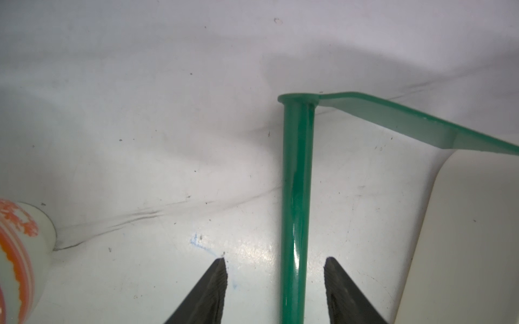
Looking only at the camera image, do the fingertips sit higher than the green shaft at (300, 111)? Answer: No.
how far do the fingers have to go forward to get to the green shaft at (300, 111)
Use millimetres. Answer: Around 69 mm forward.
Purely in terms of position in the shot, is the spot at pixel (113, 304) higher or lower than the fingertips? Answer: In the shot, the spot at pixel (113, 304) appears lower than the fingertips.
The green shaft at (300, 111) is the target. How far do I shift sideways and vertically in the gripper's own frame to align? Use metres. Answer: The gripper should go 0.023 m to the right and 0.060 m up.
